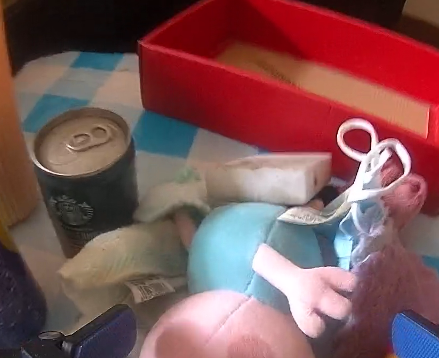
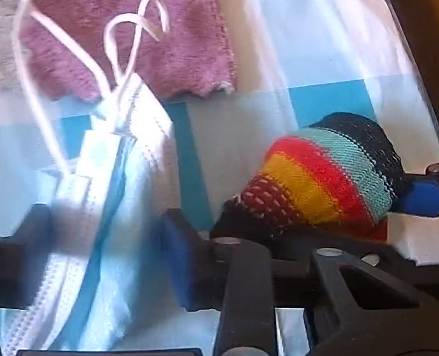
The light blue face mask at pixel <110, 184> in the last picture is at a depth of 136 mm.
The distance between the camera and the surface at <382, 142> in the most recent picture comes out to 194 mm.
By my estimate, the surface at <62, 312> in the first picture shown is 218 mm from the camera.
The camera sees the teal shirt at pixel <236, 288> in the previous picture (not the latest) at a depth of 177 mm.
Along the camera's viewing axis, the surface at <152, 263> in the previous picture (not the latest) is 197 mm out.
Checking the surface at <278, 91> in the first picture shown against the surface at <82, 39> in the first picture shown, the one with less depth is the surface at <278, 91> in the first picture shown.
